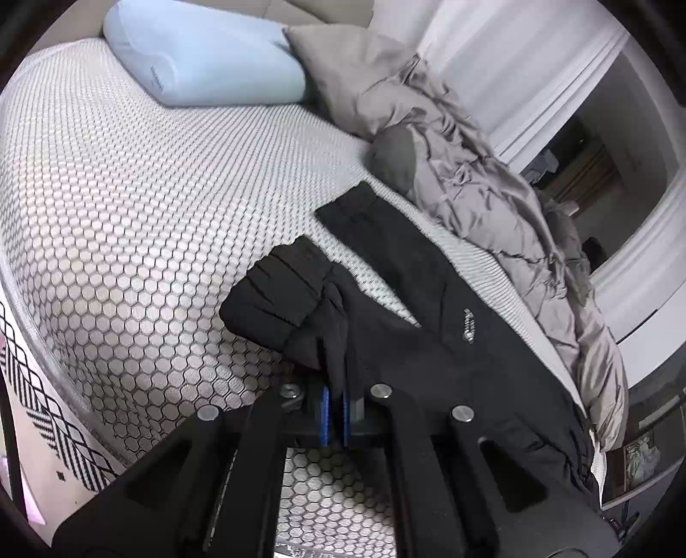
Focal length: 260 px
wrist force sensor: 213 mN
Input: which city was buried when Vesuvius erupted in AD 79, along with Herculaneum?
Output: Pompeii
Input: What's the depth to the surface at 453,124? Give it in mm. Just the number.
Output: 695
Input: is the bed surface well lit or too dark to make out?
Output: It's well lit and easy to make out.
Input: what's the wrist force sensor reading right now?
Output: The wrist force sensor reads 213 mN.
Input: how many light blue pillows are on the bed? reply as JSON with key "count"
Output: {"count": 1}
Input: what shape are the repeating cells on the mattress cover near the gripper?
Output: They're hexagons, like a honeycomb.
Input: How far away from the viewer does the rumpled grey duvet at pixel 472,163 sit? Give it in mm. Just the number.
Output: 736
